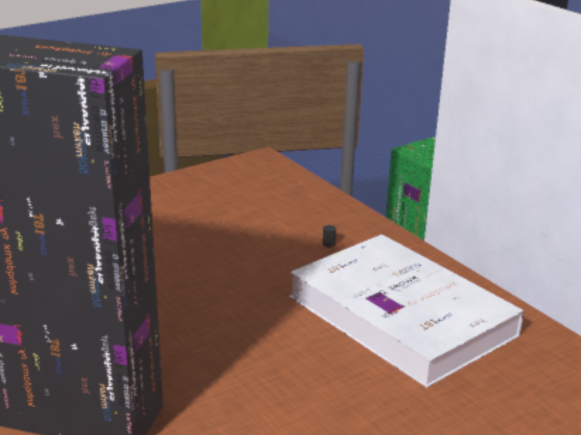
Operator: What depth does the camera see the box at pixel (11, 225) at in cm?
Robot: 63.8 cm or so.
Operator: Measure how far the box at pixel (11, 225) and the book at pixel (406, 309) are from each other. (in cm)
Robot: Estimated: 37.2 cm.
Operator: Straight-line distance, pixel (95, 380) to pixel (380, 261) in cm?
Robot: About 34.4 cm apart.
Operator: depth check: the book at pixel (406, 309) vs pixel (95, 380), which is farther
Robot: The book at pixel (406, 309) sits farther back.
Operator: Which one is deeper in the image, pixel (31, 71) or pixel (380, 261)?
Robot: I'd go with pixel (380, 261).
